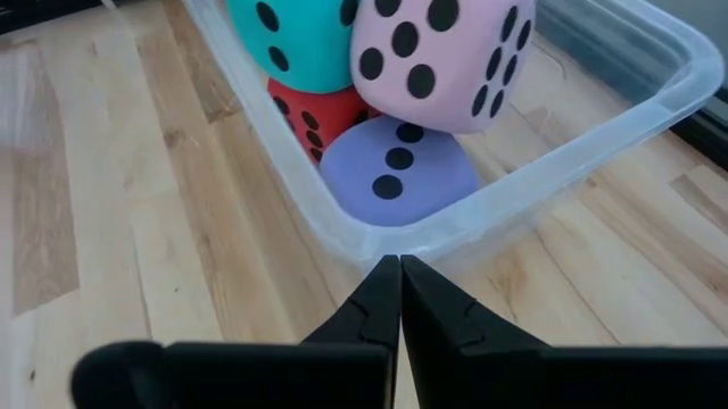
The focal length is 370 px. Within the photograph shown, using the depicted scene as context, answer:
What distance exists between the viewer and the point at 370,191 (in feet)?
0.678

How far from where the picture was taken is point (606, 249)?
27.0cm

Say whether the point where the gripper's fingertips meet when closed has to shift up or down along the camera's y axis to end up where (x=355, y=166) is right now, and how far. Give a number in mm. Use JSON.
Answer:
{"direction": "up", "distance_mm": 41}

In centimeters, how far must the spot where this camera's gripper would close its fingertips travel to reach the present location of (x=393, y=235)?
1.4

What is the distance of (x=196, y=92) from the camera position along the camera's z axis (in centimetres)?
38.5

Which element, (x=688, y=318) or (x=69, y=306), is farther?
(x=69, y=306)

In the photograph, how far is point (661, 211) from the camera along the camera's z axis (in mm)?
283

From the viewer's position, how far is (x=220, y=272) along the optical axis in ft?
0.911

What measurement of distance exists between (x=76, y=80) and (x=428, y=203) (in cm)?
43.1

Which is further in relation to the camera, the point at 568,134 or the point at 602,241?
the point at 568,134

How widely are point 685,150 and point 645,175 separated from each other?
0.049 metres

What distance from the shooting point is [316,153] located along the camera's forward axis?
29.6 centimetres

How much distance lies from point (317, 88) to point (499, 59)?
108 mm

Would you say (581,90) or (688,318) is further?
(581,90)

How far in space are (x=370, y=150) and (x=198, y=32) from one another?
344mm

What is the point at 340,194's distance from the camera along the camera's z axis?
211 millimetres

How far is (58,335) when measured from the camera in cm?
25.9

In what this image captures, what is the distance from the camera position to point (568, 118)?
337 millimetres

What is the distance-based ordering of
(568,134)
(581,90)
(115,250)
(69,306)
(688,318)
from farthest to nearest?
(581,90), (568,134), (115,250), (69,306), (688,318)

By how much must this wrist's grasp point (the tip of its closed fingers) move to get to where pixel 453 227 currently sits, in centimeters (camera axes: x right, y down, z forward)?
(1.9, -1.1, 1.3)

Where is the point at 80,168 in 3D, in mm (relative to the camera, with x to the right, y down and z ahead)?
(-262, -34, 339)

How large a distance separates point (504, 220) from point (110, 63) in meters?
0.478

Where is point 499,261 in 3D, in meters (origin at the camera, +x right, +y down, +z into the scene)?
(0.099, 0.041, 0.269)

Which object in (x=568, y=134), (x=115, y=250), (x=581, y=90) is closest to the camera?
(x=115, y=250)

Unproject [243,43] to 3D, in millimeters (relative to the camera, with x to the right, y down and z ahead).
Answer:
(-79, -106, 241)

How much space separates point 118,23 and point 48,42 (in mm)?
83

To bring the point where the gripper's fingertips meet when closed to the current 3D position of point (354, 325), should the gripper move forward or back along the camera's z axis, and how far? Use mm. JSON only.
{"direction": "back", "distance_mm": 45}
